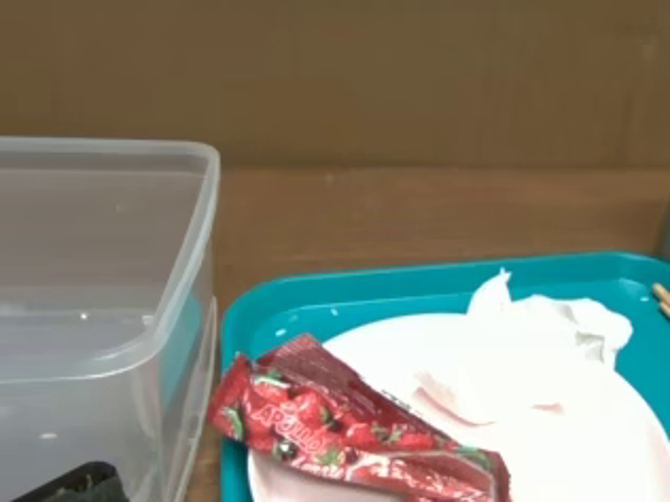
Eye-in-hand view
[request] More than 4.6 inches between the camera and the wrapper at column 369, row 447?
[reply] Yes
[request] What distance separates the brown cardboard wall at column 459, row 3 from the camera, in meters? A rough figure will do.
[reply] Approx. 0.55 meters
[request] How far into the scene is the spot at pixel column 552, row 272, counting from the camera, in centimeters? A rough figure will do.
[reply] Approx. 44 centimeters
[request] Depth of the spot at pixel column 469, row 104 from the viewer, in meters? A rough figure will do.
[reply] Approx. 0.60 meters
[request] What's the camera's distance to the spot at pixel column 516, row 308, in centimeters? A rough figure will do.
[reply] Approx. 35 centimeters
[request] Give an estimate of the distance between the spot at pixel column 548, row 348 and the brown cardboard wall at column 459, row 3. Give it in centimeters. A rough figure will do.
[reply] Approx. 33 centimeters
